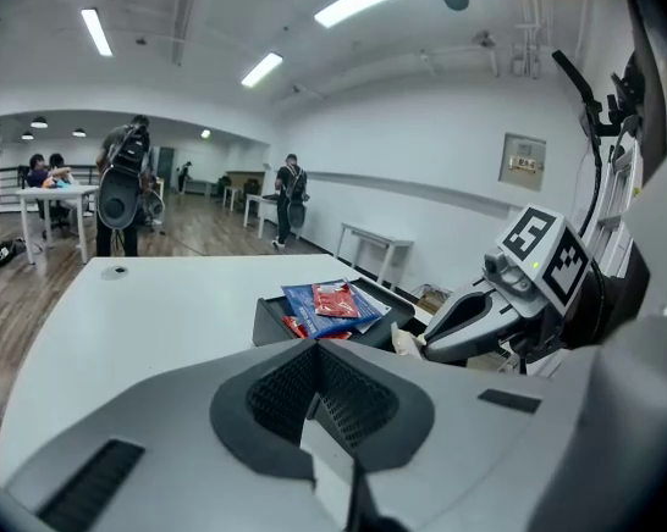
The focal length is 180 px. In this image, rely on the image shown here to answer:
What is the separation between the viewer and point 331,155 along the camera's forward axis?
294.0 cm

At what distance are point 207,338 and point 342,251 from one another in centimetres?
290.2

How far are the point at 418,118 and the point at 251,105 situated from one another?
3648 mm

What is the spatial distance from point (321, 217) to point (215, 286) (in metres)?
3.157

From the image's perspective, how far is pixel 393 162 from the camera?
226.5 cm

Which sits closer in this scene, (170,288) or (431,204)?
(170,288)

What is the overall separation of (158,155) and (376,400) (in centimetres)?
625.1

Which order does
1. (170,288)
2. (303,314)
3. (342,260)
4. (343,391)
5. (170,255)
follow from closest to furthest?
(343,391), (303,314), (170,288), (170,255), (342,260)

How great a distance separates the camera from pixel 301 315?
0.722 ft

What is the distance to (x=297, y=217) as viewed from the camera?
2891 mm

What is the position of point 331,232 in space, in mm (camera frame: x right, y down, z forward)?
(-28, -595, 3237)

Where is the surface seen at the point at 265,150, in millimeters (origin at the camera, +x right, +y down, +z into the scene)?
(-1673, -2908, 3940)

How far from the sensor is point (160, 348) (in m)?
0.179

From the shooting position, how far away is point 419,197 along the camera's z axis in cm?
217.9

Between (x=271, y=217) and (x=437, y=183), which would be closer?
(x=437, y=183)

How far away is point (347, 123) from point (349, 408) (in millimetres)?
3546

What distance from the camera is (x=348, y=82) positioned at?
2.303 meters

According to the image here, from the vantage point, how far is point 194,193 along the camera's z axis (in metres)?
4.364

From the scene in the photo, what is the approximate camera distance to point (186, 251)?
6.277ft

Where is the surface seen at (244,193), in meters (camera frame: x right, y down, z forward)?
(-2.360, -1.941, 4.379)

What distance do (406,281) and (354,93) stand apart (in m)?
3.180

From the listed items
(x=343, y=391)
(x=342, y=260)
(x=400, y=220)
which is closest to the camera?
(x=343, y=391)
